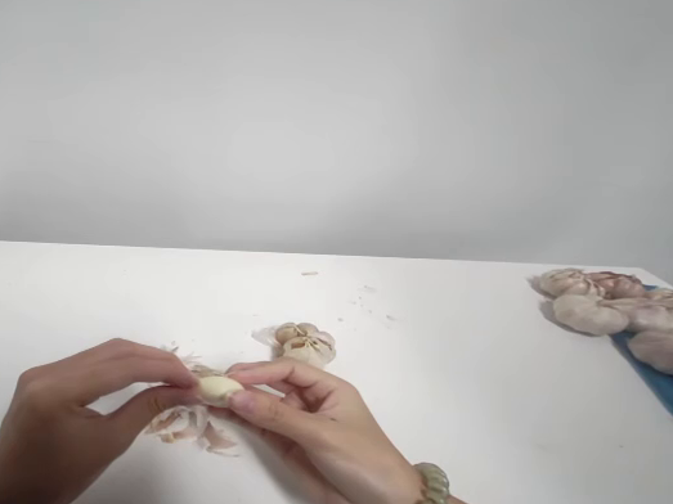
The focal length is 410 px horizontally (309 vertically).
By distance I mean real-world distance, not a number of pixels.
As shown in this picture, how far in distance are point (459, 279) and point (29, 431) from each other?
0.493 m

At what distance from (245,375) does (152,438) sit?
4.07 inches

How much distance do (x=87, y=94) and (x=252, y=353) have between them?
513 mm

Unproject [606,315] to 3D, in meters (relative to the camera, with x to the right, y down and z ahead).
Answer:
(0.250, 0.084, 0.492)

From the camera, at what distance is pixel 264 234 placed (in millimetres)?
620

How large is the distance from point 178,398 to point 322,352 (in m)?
0.149

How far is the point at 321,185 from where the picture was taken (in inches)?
24.90

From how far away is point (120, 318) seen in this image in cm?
32.4

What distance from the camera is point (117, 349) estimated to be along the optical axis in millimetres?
181

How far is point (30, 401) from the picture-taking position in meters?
0.141

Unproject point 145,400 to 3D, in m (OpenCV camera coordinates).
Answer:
(-0.094, 0.101, 0.185)

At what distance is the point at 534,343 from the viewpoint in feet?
1.538

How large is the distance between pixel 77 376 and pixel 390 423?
0.793ft

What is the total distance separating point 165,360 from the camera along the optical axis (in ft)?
0.630

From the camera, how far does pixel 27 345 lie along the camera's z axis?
10.70 inches

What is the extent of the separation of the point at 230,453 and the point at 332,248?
445 mm

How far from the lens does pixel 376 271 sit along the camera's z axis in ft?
1.682

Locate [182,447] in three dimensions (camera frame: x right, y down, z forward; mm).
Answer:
(-97, 171, 245)
